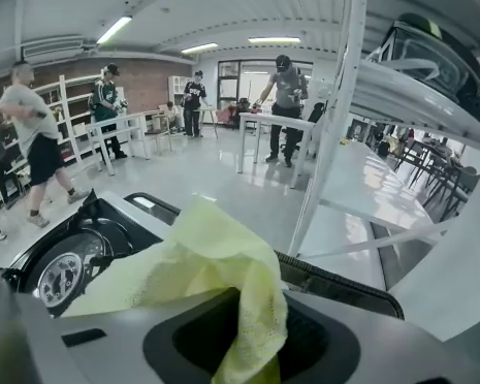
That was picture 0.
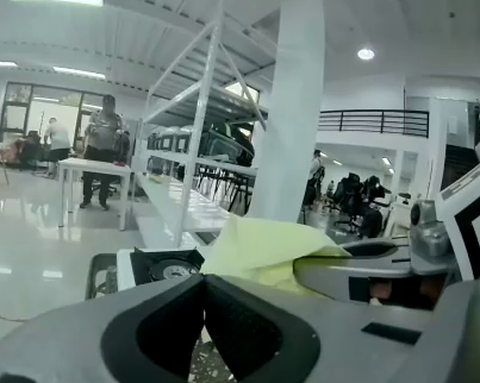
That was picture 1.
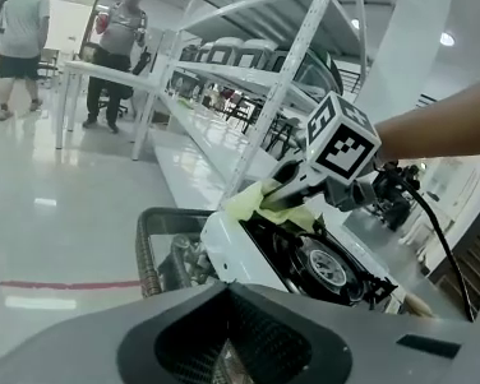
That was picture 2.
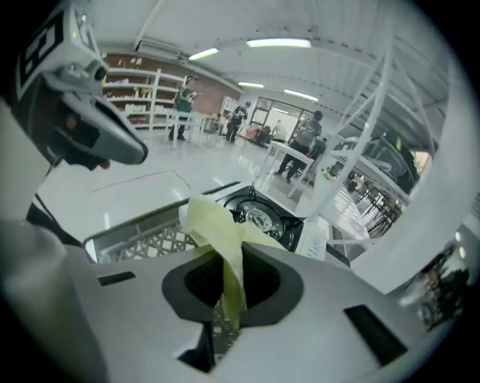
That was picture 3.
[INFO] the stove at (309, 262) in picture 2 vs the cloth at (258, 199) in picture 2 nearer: The stove.
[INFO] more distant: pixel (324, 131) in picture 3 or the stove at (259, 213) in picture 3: Pixel (324, 131) in picture 3.
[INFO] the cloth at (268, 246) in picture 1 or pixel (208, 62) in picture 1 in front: The cloth at (268, 246) in picture 1.
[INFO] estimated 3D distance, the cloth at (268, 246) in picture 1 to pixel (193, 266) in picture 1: 0.37 meters.
